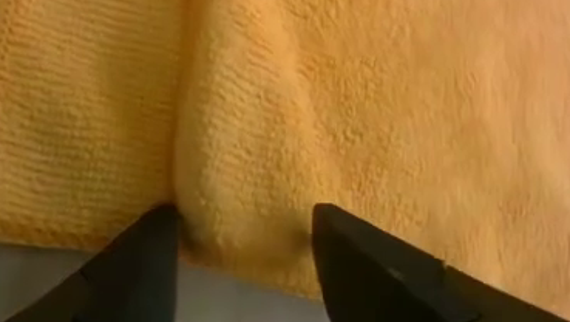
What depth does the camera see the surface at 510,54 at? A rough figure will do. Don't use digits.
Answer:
sixteen centimetres
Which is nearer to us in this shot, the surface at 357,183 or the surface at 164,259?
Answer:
the surface at 164,259
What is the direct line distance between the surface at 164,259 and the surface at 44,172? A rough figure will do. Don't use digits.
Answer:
three centimetres
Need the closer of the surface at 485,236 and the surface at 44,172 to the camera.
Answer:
the surface at 44,172
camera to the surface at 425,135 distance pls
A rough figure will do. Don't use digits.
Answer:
fourteen centimetres
